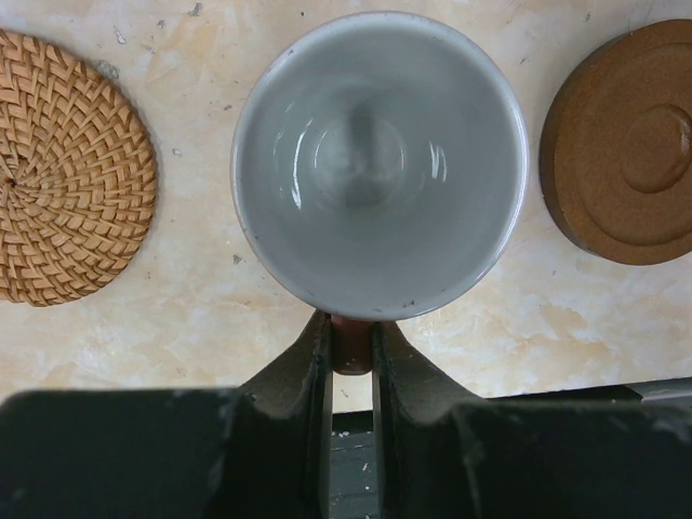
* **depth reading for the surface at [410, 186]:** 12.4 centimeters
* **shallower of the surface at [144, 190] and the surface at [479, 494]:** The surface at [479, 494]
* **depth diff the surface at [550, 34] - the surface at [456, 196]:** 7.2 centimeters
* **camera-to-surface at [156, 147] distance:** 17.5 centimeters
